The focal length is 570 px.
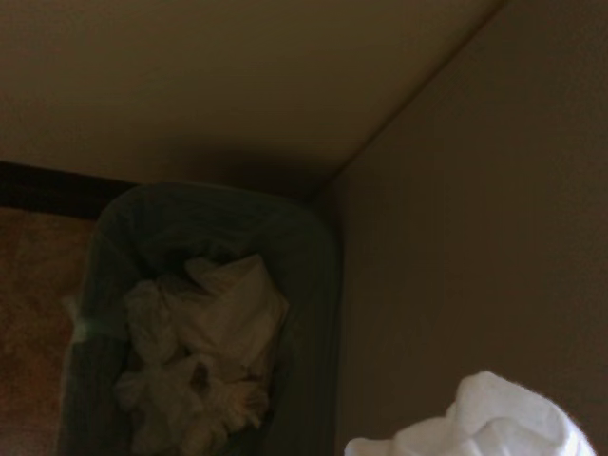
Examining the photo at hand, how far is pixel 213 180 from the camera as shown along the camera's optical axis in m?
0.765

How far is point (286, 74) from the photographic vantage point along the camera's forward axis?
0.493 meters

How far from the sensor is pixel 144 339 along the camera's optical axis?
720 mm

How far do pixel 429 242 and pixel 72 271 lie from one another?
2.164ft

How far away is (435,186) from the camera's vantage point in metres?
0.436

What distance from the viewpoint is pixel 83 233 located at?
91.3 centimetres

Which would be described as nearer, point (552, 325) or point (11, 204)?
point (552, 325)

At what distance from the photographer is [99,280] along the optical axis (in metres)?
0.591

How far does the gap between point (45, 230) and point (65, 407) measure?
1.403ft

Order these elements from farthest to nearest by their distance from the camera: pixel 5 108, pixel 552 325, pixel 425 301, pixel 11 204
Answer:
pixel 11 204, pixel 5 108, pixel 425 301, pixel 552 325

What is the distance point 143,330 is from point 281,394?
19.1 cm

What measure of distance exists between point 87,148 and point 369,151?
362 millimetres

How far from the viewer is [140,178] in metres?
0.789

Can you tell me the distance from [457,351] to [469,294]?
0.129ft

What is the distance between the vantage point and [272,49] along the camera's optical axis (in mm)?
461

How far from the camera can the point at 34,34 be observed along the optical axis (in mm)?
486

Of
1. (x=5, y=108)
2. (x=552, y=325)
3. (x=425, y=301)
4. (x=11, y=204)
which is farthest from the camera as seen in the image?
(x=11, y=204)

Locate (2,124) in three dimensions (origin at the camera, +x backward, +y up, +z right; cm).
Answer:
(-67.9, 12.6, -36.6)

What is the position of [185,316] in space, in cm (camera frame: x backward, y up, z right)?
(-74.5, -11.2, -16.5)

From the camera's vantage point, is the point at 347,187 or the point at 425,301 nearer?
the point at 425,301

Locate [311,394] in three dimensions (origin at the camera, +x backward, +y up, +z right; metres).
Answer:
(-0.634, -0.182, -0.001)

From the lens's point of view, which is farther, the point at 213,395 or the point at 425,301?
the point at 213,395

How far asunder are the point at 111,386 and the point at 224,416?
148mm
